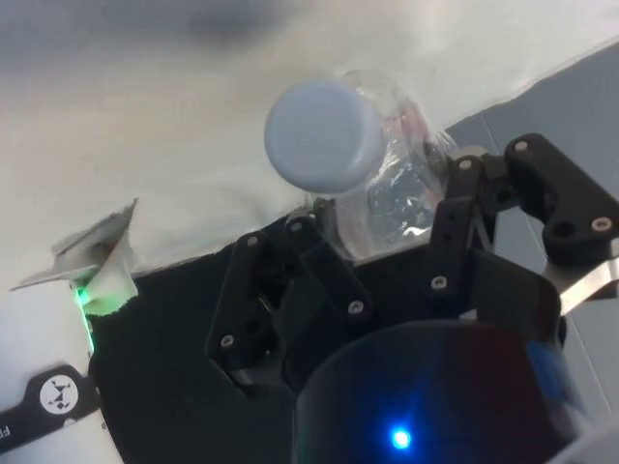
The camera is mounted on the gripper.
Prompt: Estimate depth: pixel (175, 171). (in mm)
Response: I'd say 446 mm.

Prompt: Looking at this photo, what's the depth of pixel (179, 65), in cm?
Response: About 27.2 cm.

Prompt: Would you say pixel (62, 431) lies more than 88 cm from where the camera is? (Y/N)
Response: N.

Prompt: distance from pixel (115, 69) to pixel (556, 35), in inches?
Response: About 15.6 in apart.

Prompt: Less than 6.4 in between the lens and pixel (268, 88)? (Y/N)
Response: N.

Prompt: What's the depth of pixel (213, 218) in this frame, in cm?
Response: 72.2 cm.

